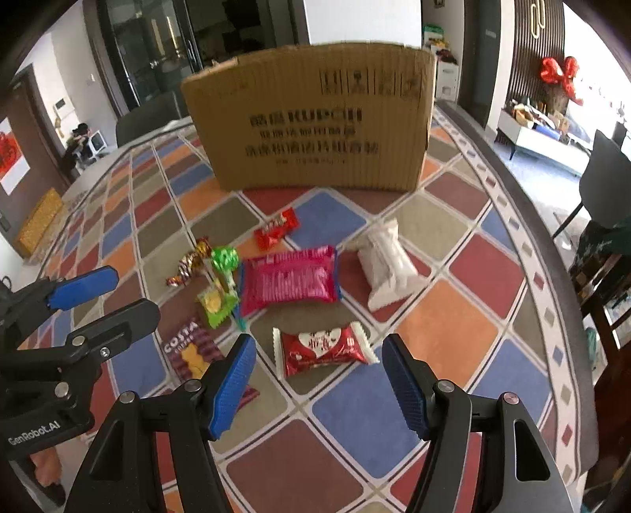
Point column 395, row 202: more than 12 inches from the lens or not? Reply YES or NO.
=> NO.
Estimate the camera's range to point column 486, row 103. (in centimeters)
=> It's about 173.3 centimeters away.
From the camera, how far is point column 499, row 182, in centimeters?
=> The depth is 24.2 centimeters.
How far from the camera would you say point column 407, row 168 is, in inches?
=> 8.3 inches.
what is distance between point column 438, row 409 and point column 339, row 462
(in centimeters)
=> My estimate is 9.2 centimeters.
